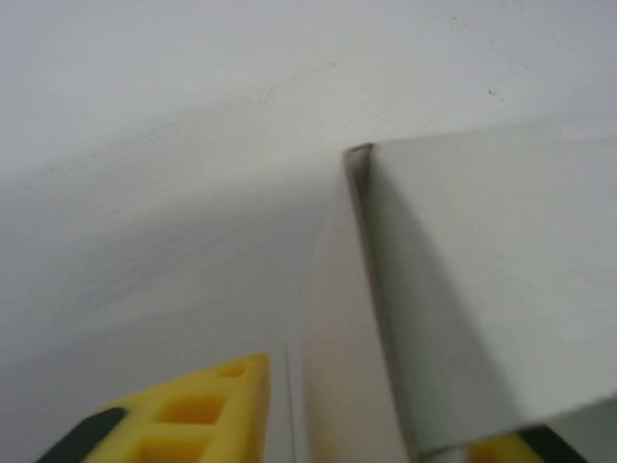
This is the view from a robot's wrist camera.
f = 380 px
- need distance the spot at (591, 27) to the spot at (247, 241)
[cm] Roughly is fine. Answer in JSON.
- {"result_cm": 31}
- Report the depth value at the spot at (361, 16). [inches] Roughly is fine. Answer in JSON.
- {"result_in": 10}
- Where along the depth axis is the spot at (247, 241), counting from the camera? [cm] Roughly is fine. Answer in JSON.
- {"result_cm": 15}
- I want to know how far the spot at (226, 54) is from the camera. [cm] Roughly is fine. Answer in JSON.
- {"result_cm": 21}
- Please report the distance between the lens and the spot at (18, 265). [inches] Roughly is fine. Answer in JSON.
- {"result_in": 5}
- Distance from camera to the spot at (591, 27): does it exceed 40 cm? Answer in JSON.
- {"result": false}
